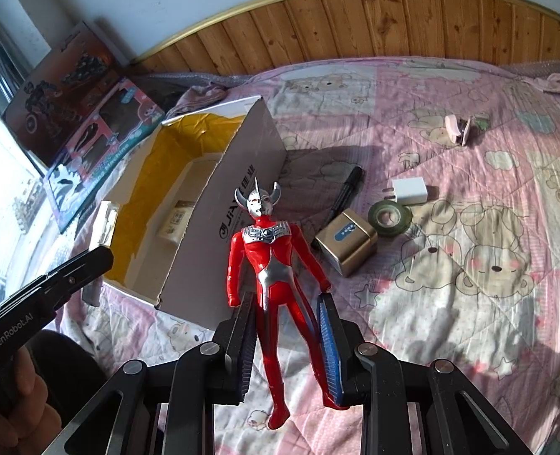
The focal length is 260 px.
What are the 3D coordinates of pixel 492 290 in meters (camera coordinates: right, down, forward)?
(0.234, 0.069, 0.206)

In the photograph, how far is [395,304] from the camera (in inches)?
9.60

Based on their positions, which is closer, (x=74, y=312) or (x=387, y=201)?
(x=387, y=201)

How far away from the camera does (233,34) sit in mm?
551

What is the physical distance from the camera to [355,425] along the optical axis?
0.188 metres

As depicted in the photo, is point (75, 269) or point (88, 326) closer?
point (75, 269)

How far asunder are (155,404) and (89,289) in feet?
0.424

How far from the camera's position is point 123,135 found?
2.046 feet

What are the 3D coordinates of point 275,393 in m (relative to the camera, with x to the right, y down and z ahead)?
(-0.003, 0.077, 0.102)

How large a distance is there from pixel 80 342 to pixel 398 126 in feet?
2.342

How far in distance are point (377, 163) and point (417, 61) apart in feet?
1.199

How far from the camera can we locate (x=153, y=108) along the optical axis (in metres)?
0.628

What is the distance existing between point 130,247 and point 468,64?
0.832 m

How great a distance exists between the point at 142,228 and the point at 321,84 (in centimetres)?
49.3

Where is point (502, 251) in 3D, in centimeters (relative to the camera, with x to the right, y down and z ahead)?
(26.6, 2.7, 22.1)

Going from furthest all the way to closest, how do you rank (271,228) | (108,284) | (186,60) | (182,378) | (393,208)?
(186,60) → (393,208) → (108,284) → (271,228) → (182,378)

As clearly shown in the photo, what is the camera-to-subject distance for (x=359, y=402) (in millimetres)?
63

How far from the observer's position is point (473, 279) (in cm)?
22.3

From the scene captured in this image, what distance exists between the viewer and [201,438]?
0.042 metres

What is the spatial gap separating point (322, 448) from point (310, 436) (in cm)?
1.9

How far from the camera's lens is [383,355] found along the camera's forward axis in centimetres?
7.1

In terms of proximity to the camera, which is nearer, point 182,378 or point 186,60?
point 182,378

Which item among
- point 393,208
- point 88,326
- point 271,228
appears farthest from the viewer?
point 88,326
